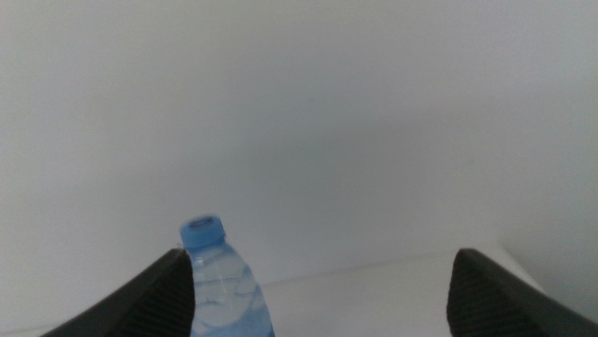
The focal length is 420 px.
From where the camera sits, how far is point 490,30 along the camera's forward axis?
44.8 centimetres

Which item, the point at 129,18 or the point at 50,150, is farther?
the point at 50,150

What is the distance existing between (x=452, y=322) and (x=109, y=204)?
0.465 meters

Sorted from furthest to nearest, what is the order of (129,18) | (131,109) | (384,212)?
(384,212), (131,109), (129,18)

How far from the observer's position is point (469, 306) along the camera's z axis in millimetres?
105

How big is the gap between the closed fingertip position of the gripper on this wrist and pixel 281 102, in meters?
0.364

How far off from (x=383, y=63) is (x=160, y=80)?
24.1 cm

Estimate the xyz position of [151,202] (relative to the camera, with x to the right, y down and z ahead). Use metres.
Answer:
(-0.174, 0.041, 0.500)

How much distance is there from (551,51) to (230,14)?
0.345 m

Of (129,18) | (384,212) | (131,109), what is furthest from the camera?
(384,212)

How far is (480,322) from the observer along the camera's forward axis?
100 millimetres

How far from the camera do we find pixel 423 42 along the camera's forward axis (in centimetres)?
45.0

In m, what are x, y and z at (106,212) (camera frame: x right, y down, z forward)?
(-0.227, 0.053, 0.502)

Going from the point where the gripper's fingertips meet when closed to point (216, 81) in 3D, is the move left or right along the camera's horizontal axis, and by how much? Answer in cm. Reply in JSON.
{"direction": "left", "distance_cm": 9.6}

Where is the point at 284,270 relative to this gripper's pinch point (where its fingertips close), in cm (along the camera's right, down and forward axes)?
(-2.5, 9.6, 41.4)

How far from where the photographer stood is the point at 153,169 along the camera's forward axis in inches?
19.19

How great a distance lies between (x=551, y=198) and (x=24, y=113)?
611 millimetres

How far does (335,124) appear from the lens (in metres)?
0.476

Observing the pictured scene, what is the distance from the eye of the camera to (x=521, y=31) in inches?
17.68

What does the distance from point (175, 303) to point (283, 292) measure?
42.7cm

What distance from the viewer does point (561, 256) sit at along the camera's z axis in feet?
1.752

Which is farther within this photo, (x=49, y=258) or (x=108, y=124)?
(x=49, y=258)

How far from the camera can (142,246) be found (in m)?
0.518

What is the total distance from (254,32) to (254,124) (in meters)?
0.097

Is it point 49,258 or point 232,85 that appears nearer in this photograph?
point 232,85

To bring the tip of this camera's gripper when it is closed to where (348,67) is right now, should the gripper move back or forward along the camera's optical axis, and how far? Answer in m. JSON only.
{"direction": "forward", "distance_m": 0.338}

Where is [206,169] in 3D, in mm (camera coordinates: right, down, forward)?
(-106, 2, 489)
